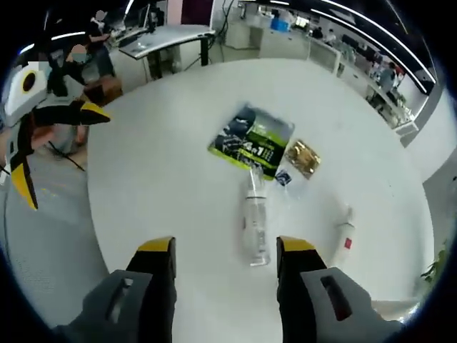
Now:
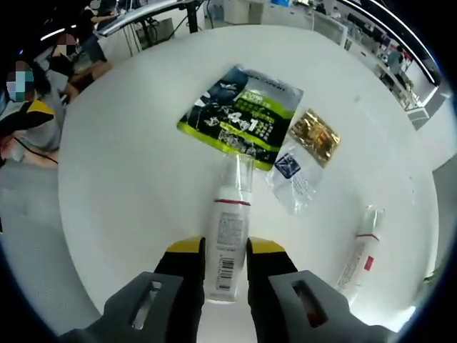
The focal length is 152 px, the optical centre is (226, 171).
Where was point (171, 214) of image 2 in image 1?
[207, 208]
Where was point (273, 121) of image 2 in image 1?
[273, 148]
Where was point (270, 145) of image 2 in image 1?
[271, 164]
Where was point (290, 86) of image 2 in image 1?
[286, 121]
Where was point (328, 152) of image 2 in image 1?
[311, 169]
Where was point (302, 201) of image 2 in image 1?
[293, 201]
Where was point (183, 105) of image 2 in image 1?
[209, 133]
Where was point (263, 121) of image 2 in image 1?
[266, 148]
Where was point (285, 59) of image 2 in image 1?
[283, 96]
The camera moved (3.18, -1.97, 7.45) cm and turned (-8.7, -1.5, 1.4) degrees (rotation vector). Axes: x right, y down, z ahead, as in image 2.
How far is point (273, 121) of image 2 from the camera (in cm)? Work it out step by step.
In image 1: (273, 148)
Lens distortion: small
Corrected for the turn = (273, 148) rotated by (8.7, 1.5, -1.4) degrees = (278, 122)
Parallax in x = 278 - 273 = 5 px, too small to triangulate
Estimated depth ≈ 16.6 cm
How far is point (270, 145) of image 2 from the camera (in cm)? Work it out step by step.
In image 1: (271, 164)
Lens distortion: small
Corrected for the turn = (271, 164) rotated by (8.7, 1.5, -1.4) degrees = (276, 139)
Parallax in x = 276 - 270 = 6 px, too small to triangulate
Estimated depth ≈ 15.5 cm
